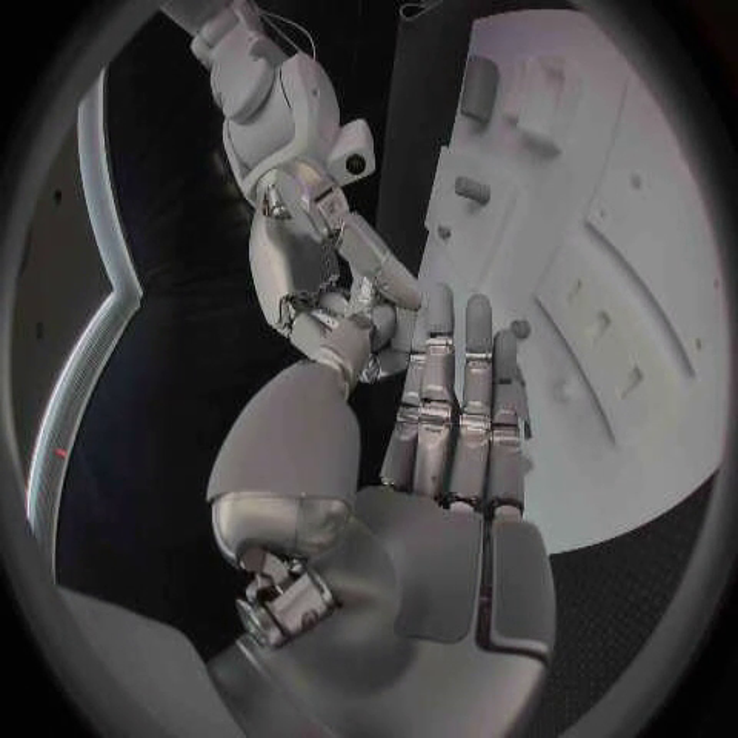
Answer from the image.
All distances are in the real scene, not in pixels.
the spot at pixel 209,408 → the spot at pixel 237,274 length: 0.853 metres
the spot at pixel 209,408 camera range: 0.681 metres
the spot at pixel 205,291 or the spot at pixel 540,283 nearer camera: the spot at pixel 540,283
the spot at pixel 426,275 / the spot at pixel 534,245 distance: 0.208 metres
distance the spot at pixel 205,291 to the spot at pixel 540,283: 1.582 metres
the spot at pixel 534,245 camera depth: 0.132 metres
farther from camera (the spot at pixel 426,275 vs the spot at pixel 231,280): the spot at pixel 231,280
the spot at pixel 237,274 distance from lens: 1.184 metres
